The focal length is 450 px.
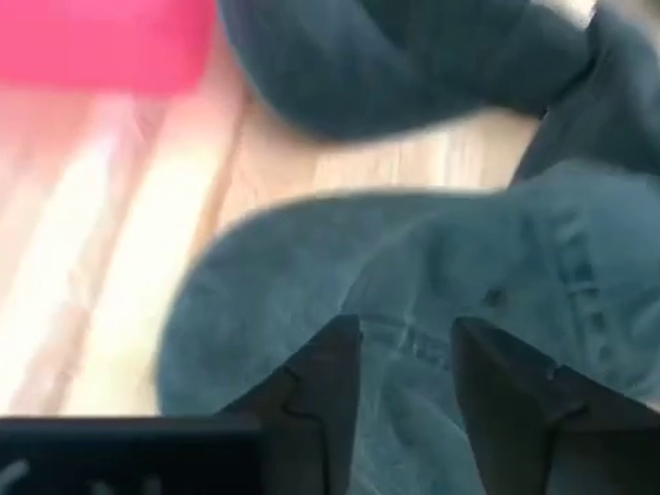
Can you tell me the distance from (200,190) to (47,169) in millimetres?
88

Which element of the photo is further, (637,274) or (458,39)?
(458,39)

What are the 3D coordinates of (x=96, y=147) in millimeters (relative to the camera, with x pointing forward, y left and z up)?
(264, 133, 57)

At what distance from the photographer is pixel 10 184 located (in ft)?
0.845

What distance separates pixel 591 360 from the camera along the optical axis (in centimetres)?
16.3

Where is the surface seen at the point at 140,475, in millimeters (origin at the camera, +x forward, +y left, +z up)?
(37, 15, -19)

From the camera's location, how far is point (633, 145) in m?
0.199

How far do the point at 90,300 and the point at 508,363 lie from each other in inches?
8.58

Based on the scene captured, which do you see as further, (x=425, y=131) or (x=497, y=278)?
(x=425, y=131)

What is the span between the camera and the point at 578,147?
8.58 inches

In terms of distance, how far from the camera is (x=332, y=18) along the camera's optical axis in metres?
0.245

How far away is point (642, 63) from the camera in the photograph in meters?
0.199

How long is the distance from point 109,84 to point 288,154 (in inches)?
4.45

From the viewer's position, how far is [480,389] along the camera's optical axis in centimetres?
8.2

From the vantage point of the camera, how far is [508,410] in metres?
0.071

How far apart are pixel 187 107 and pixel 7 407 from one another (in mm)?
180

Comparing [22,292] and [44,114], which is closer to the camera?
[22,292]

